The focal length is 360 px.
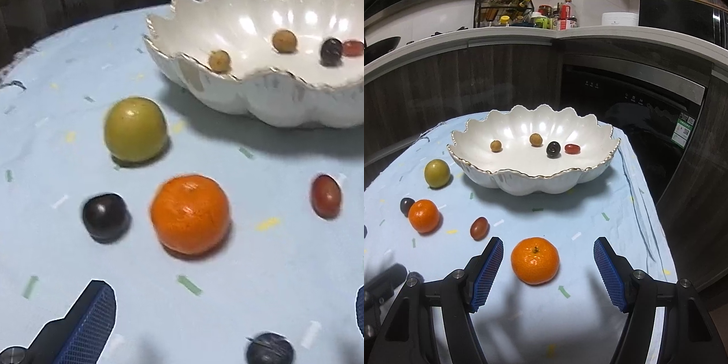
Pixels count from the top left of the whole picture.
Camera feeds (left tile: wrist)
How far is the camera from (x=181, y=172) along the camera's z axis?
0.251 metres

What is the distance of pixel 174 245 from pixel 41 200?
0.120 metres

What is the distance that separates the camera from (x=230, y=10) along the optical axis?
15.18 inches

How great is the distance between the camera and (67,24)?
0.629 m

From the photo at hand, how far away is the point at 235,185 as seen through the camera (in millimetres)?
233

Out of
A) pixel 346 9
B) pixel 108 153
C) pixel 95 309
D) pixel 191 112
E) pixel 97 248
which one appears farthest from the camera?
pixel 346 9

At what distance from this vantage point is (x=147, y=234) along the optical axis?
0.213 metres

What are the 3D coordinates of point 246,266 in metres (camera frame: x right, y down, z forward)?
(0.034, 0.046, 0.187)

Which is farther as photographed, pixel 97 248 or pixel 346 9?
pixel 346 9

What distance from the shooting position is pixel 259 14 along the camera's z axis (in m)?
0.391

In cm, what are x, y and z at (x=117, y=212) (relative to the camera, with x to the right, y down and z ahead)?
(-3.8, 1.8, 20.8)

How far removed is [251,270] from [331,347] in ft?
0.196

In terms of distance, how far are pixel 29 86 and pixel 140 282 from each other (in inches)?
12.24

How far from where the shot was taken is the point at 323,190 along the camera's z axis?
0.200 m

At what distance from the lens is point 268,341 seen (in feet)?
0.470

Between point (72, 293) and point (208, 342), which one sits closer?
point (208, 342)

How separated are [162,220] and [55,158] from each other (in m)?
0.143
